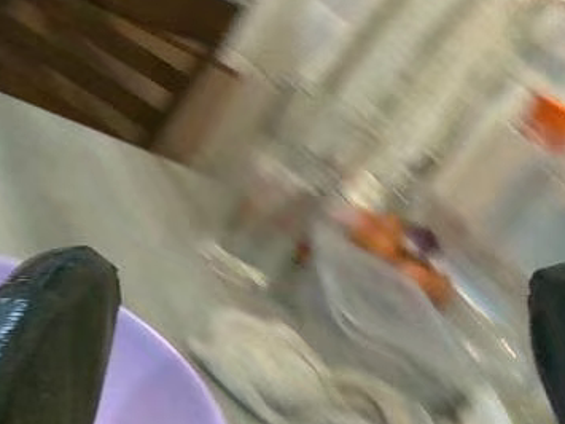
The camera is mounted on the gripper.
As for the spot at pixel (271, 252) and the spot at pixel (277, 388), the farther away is the spot at pixel (271, 252).
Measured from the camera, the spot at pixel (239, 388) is 0.361 metres away.
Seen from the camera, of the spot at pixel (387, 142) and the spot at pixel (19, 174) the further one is the spot at pixel (387, 142).
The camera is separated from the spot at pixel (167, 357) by 0.254 metres.
